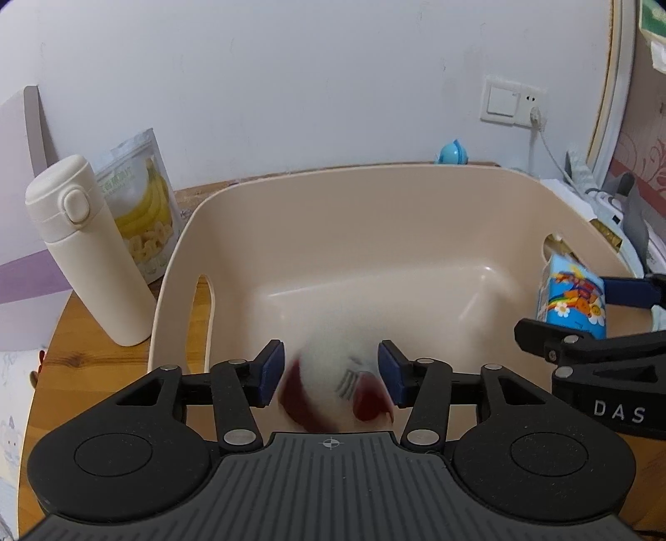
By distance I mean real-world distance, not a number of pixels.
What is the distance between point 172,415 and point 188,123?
47.7cm

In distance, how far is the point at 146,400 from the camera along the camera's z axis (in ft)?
0.255

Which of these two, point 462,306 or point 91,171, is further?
point 462,306

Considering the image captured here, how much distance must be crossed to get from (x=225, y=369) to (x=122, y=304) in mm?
199

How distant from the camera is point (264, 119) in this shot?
1.429 ft

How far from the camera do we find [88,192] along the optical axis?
6.62 inches

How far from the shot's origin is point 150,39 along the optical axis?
0.983 ft

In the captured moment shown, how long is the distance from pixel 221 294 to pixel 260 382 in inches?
5.81

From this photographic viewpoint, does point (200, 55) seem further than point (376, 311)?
Yes

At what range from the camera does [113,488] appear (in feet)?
0.120

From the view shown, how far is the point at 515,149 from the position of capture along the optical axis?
534 millimetres

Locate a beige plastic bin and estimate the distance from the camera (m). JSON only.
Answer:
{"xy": [375, 196], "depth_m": 0.252}

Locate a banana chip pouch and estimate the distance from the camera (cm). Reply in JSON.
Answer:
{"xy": [142, 208], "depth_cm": 28.4}

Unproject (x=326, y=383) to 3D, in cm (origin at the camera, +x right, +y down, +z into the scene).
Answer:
(-0.4, 8.6, 23.2)

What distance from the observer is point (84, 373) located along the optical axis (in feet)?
0.749

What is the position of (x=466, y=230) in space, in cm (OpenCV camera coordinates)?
(13.4, -4.2, 28.7)

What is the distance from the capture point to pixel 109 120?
36.4cm

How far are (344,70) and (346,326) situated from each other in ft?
1.241

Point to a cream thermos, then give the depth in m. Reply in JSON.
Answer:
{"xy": [88, 254], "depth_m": 0.183}

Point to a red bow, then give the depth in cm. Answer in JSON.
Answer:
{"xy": [333, 375], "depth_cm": 23.7}

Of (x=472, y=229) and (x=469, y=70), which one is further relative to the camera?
(x=469, y=70)
